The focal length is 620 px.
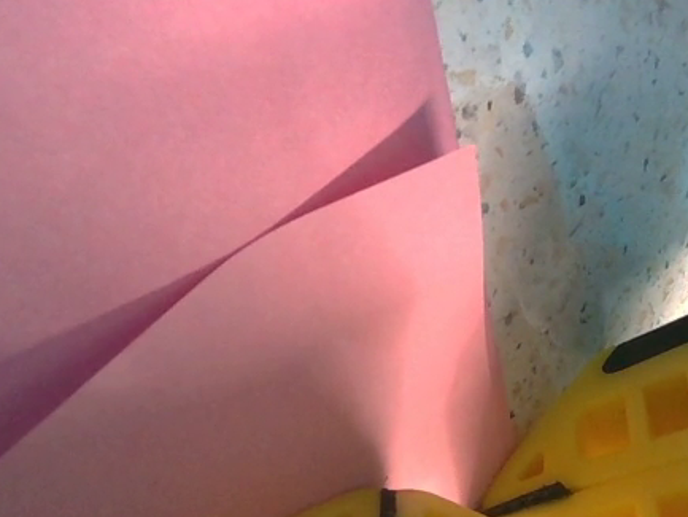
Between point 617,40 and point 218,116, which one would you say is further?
point 617,40

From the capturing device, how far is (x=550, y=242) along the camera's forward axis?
105mm

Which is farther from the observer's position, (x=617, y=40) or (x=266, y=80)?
(x=617, y=40)

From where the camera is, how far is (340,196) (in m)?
0.075

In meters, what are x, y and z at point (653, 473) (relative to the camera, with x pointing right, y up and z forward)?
(0.046, -0.032, 0.087)

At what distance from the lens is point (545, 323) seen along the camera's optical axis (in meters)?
0.110

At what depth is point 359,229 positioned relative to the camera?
73mm

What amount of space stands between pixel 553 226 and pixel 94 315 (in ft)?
0.246

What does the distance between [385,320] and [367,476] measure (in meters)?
0.024

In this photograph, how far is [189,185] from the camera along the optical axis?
0.208ft

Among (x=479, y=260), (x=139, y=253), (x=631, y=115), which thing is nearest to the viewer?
(x=139, y=253)

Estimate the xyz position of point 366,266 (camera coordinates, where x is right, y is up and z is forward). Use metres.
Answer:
(0.003, -0.001, 0.075)

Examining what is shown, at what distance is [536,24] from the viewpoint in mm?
90

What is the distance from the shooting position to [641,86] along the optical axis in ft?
0.365

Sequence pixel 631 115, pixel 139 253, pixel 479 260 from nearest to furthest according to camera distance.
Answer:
pixel 139 253, pixel 479 260, pixel 631 115

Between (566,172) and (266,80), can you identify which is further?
(566,172)

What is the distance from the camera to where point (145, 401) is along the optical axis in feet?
0.205

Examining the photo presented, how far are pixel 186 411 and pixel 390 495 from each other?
34 millimetres

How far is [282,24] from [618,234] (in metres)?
0.083

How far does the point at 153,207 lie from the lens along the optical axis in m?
0.062

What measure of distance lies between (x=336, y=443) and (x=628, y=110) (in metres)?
0.079

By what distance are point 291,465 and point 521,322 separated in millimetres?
50

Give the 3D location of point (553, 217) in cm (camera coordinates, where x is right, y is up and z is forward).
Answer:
(3.6, 0.7, 10.4)
